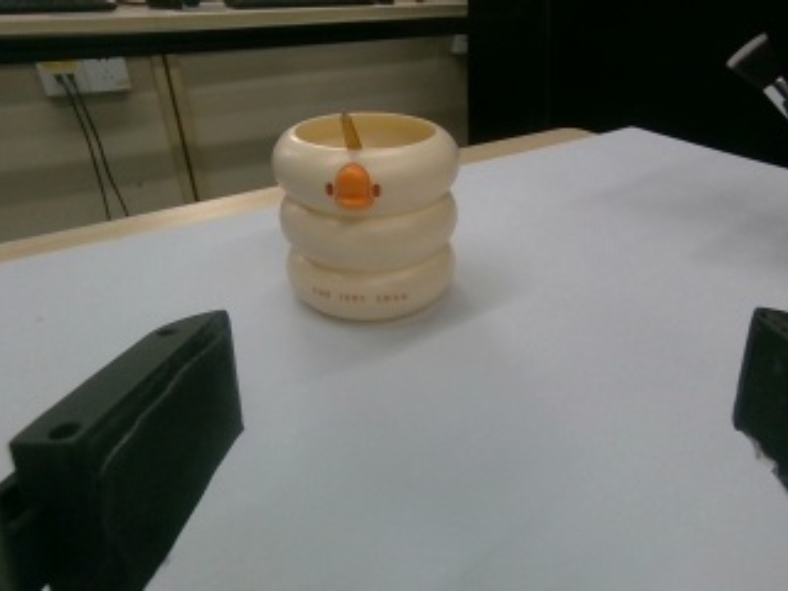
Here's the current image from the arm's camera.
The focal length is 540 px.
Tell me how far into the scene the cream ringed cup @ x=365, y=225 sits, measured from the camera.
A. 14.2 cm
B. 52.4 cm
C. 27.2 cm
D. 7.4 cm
C

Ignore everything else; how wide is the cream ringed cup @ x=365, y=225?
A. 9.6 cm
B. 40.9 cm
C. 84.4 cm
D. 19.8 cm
A

